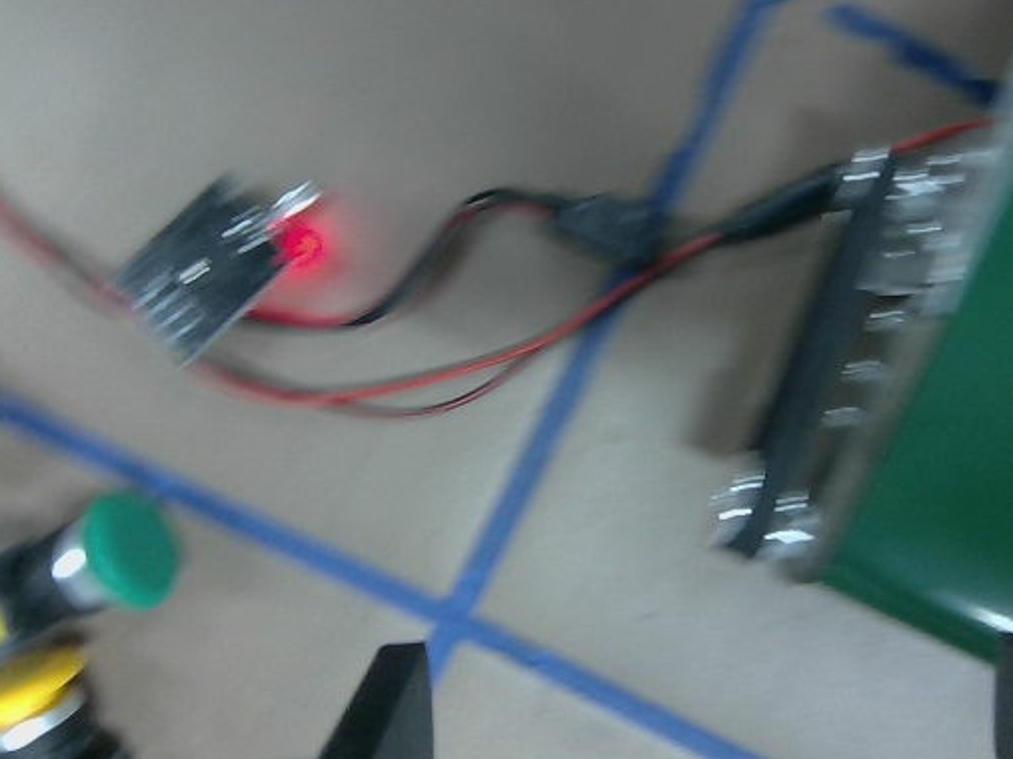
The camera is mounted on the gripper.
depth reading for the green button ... 287 millimetres
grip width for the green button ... 28 millimetres
